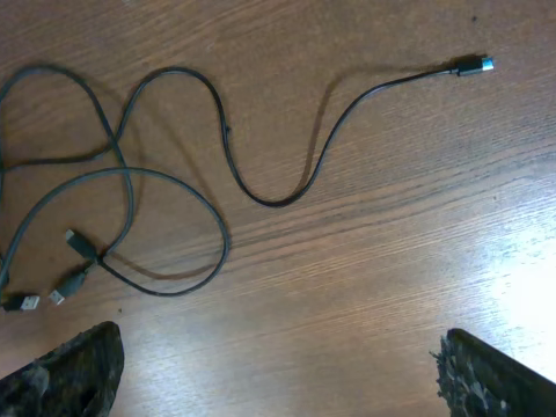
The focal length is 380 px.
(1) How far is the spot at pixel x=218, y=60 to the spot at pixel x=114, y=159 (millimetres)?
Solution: about 118 mm
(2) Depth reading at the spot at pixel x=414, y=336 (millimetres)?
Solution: about 323 mm
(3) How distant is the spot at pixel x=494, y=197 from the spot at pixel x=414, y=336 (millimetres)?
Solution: about 135 mm
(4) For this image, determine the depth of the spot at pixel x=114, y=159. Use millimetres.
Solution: about 309 mm
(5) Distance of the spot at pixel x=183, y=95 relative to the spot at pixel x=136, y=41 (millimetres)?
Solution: about 51 mm
